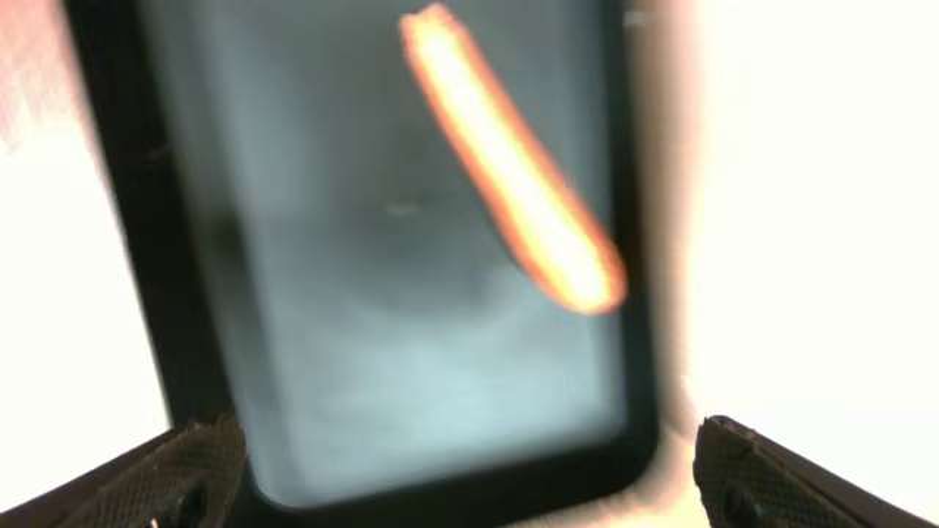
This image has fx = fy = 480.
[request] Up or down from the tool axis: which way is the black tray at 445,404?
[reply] Down
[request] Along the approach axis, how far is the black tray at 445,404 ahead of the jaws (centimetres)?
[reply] ~10.2 centimetres
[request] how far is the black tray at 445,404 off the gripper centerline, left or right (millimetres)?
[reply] Left by 11 millimetres
